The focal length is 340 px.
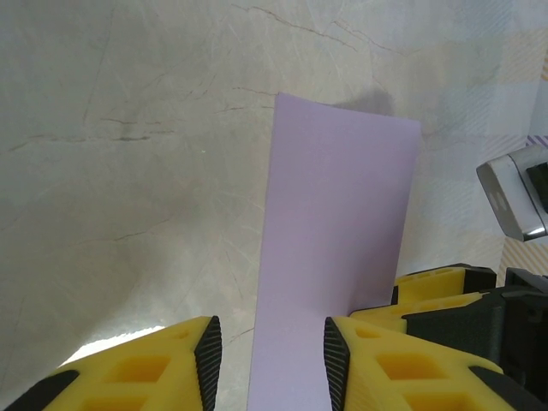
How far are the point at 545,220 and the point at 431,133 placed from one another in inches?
4.33

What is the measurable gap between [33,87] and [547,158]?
18.8 centimetres

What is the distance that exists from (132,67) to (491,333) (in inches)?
6.11

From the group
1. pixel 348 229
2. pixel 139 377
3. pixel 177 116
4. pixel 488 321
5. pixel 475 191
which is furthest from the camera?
pixel 475 191

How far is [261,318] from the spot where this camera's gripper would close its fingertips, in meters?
0.052

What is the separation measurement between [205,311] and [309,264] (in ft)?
0.194

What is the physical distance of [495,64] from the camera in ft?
1.054

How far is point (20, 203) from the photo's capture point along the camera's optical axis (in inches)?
2.98

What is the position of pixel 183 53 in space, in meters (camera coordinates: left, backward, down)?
(0.025, -0.097, -0.044)

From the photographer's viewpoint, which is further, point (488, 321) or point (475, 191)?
point (475, 191)

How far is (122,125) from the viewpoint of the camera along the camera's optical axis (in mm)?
88

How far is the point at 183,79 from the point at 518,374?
16.7 centimetres

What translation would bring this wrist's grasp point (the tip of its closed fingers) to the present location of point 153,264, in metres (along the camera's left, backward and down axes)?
(0.036, -0.010, -0.018)

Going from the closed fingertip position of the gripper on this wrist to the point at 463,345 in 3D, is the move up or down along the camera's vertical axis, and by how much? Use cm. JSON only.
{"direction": "down", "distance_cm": 2.0}

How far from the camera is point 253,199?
0.127 metres

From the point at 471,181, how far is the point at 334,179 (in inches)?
9.58

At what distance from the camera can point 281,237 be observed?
143mm

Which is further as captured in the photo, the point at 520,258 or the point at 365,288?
the point at 520,258

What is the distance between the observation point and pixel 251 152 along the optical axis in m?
0.122

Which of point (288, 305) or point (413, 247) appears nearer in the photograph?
point (288, 305)

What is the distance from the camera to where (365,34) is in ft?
0.522

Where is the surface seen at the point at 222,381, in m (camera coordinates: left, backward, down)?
(0.019, -0.133, 0.070)

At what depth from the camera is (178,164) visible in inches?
4.02

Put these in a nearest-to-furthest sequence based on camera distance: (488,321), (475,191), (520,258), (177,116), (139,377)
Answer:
(139,377)
(177,116)
(488,321)
(475,191)
(520,258)

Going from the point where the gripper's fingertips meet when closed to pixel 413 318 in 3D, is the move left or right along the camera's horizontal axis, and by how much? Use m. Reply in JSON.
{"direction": "right", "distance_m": 0.060}

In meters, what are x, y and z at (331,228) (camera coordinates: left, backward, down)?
(-0.031, -0.168, 0.011)

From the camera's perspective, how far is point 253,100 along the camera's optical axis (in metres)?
0.118
